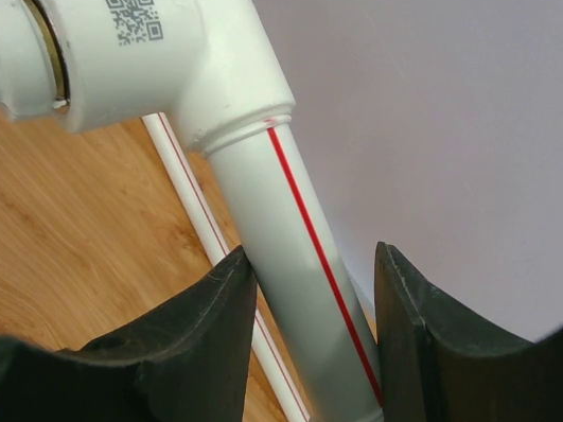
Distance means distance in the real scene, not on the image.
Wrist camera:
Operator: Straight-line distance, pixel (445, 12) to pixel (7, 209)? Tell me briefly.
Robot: Best guess: 44.0 cm.
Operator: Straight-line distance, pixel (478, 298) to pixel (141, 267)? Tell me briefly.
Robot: Best guess: 42.4 cm.
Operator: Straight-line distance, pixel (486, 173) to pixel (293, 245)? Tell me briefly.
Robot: Best guess: 42.0 cm.
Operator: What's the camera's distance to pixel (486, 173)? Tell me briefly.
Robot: Somewhere near 47.4 cm.
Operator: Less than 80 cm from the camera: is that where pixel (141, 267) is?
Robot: Yes.
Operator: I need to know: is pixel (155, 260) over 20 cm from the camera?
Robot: Yes.
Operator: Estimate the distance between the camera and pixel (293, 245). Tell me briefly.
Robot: I'd estimate 11.8 cm.
